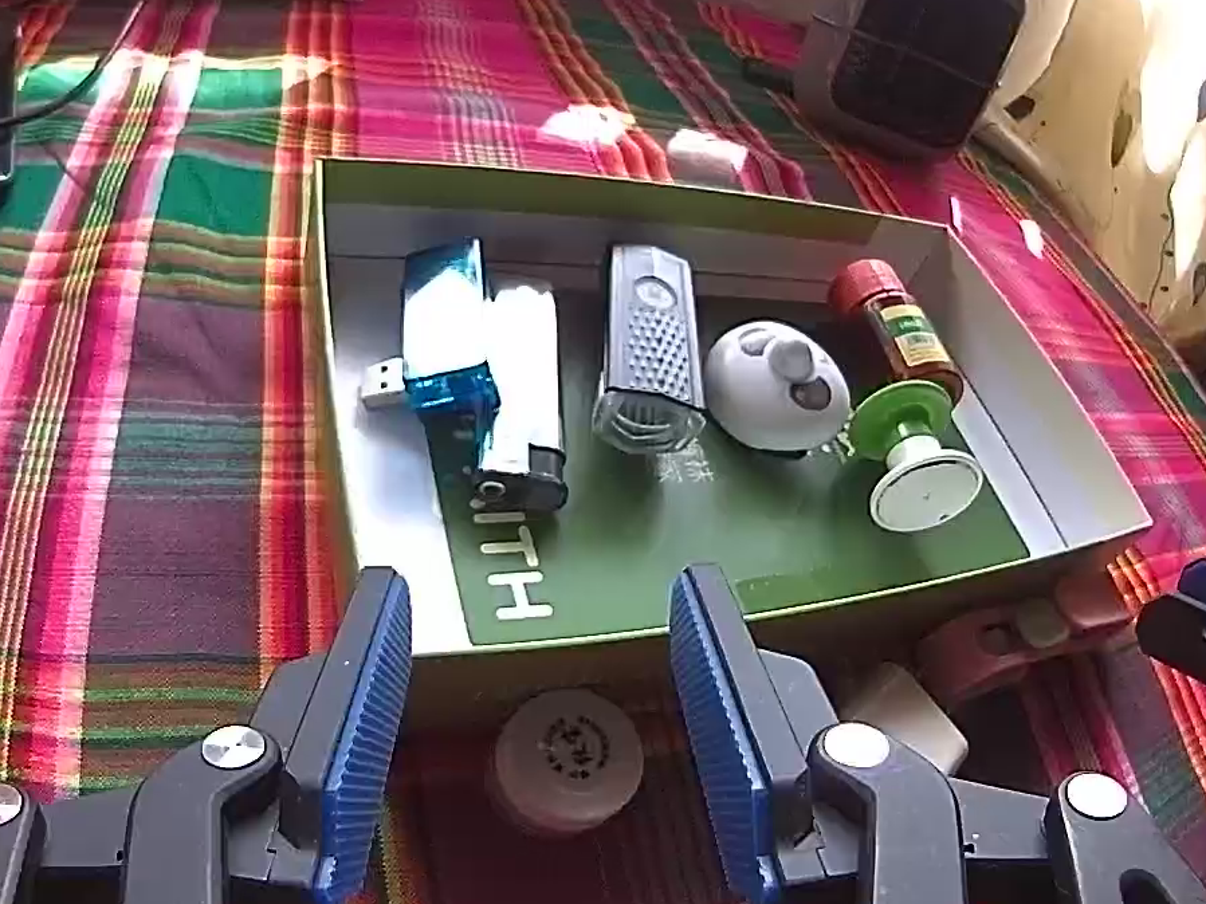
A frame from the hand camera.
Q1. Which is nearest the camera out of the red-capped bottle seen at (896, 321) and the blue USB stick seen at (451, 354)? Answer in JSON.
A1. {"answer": "blue USB stick"}

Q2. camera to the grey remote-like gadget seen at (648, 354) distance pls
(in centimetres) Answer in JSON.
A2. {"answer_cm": 21.5}

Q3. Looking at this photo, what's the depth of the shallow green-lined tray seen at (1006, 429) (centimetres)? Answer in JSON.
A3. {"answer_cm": 27.2}

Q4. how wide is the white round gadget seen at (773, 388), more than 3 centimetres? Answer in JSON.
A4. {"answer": true}

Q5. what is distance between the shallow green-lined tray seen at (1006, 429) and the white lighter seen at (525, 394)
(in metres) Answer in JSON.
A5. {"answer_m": 0.189}

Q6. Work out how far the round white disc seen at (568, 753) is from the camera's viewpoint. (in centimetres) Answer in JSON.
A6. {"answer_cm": 14.1}

